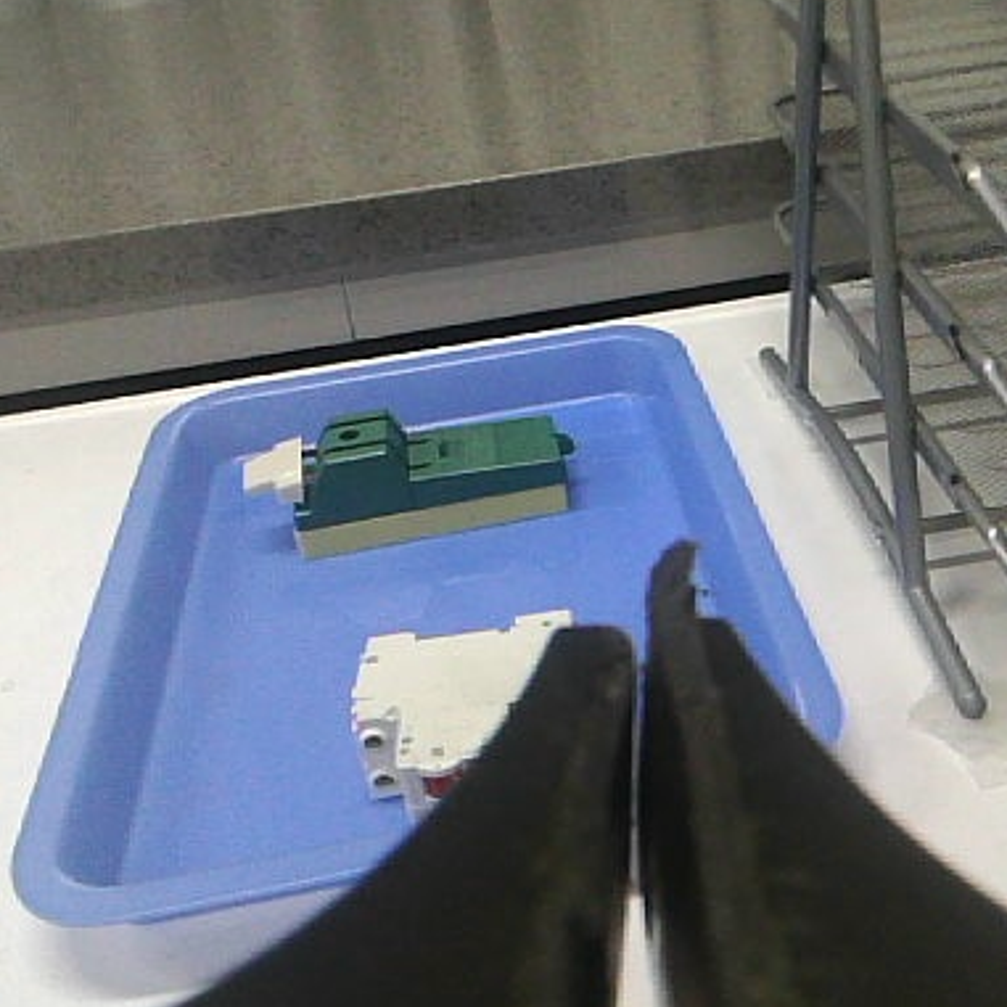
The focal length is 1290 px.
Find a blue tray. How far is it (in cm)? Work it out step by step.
Position in the image: (199, 775)
Endpoints: (64, 704), (748, 499)
Size in pixels = sqrt((748 - 64)**2 + (704 - 499)**2) = 714 px
Physical size ~ 26.6 cm
Distance = focal length * physical size / size in pixels = 1290 * 26.6 / 714 = 48.1 cm
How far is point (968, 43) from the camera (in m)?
0.600
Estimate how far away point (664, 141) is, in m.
0.728
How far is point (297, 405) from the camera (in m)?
0.651
